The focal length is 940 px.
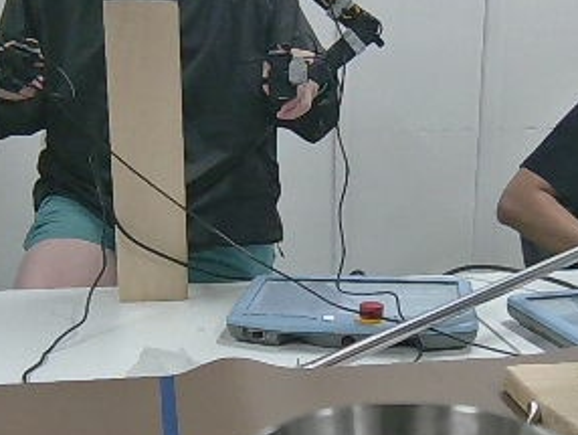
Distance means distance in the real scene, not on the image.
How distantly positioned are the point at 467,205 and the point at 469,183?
65 millimetres

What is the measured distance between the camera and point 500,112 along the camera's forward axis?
2.689 metres

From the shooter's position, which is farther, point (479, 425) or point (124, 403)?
point (124, 403)

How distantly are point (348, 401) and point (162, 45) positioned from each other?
726 millimetres

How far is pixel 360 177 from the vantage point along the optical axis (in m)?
2.675

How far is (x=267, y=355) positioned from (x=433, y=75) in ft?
5.674

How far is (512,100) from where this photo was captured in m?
2.685

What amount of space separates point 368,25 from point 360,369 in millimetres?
706

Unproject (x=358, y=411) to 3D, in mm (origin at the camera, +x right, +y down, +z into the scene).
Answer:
(19, 53, 251)

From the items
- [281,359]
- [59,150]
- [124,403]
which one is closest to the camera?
[124,403]

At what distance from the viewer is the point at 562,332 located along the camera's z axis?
3.460 feet

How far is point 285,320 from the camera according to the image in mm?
1108

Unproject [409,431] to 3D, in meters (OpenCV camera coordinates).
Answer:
(0.033, 0.058, 0.249)

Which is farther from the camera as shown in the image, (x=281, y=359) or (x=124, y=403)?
(x=281, y=359)

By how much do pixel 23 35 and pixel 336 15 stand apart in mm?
653

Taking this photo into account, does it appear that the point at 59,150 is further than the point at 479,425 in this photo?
Yes

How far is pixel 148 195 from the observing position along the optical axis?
4.168 feet

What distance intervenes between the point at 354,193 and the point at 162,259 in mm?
1447

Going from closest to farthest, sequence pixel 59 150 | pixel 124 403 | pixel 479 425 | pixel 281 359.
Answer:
pixel 479 425, pixel 124 403, pixel 281 359, pixel 59 150

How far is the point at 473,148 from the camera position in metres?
2.698

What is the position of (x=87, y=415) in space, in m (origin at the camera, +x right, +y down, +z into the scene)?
(-0.133, 0.131, 0.619)

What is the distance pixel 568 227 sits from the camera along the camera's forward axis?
5.762 feet

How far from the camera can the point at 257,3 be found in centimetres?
165.5
